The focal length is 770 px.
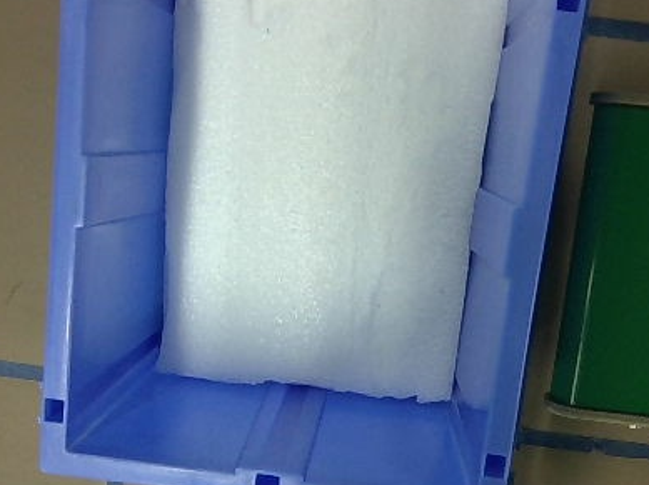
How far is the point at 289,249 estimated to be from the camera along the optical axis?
424 mm

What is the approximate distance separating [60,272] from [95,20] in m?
0.104

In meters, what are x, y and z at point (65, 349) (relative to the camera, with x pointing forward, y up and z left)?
(0.328, -0.045, 0.110)

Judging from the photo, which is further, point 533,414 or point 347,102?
point 533,414

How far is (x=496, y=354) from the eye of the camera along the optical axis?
0.320 m

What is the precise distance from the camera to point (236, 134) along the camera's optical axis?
16.49 inches

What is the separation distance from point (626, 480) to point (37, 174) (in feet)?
1.299

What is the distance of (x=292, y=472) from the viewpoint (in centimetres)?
33.1

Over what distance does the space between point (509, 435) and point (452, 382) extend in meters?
0.113

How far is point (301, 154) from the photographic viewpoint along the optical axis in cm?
41.8

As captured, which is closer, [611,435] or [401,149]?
[401,149]

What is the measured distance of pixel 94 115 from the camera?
12.90 inches

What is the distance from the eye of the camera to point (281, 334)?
0.429 meters

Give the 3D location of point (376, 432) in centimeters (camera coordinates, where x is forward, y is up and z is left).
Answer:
(39.1, -9.7, -2.6)

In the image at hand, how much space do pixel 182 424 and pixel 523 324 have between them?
0.172 meters

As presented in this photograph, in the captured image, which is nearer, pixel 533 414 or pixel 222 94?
pixel 222 94

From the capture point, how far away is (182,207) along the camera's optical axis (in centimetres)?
42.4

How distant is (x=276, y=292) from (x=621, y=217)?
182 mm

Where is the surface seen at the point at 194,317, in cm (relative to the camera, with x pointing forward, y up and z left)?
(43.1, -4.2, 7.3)

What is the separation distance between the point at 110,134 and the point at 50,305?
8.1 centimetres

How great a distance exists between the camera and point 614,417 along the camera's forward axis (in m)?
0.380
